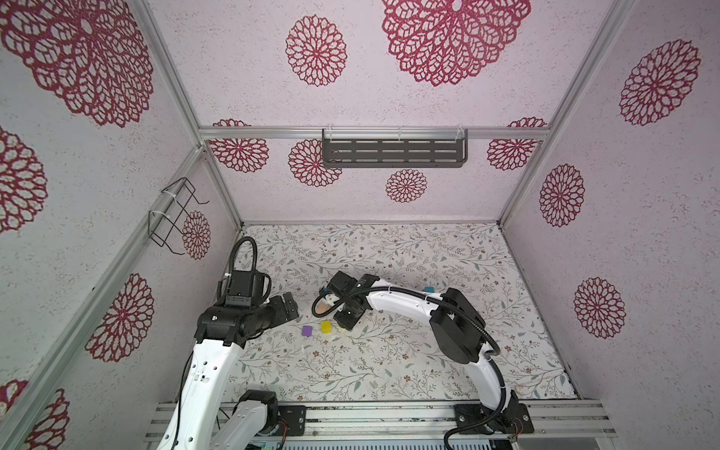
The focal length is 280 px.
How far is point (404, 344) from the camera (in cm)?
89.5
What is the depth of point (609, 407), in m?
0.770
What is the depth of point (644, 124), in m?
0.665
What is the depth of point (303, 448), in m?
0.721
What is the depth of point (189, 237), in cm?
92.9
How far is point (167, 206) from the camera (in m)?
0.772
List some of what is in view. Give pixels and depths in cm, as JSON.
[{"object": "yellow-green wood cube", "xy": [326, 327], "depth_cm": 91.9}, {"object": "aluminium base rail", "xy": [302, 421], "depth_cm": 74.7}]
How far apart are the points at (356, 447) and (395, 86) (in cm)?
102.7
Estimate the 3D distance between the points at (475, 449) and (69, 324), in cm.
95.6
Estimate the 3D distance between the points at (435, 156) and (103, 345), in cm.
103.7
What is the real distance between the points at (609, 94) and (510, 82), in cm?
25.2
